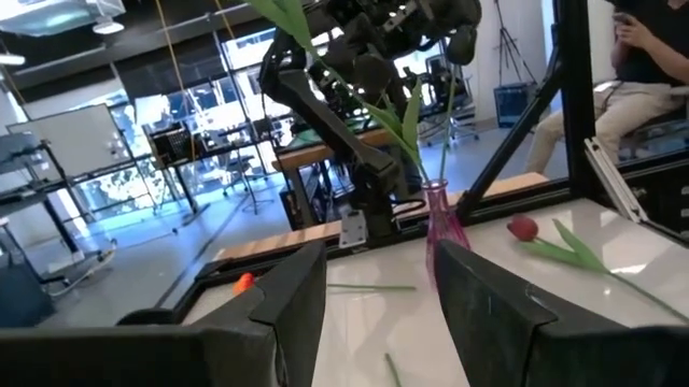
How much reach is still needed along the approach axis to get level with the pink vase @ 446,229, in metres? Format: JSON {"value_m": 0.326}
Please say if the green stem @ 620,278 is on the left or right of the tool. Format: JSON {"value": "right"}
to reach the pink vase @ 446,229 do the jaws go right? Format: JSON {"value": true}
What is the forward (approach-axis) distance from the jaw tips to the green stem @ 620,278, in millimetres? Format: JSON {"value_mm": 248}
